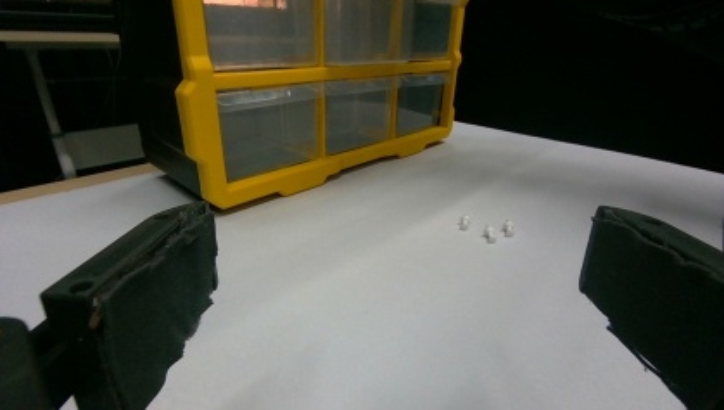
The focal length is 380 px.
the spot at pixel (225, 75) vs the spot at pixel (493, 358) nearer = spot at pixel (493, 358)
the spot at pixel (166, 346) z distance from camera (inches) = 3
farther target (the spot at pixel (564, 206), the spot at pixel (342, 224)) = spot at pixel (564, 206)
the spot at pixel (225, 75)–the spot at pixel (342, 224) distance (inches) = 6
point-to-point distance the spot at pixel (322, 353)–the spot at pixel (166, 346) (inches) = 5
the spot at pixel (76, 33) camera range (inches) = 37
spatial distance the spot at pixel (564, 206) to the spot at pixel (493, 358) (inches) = 10
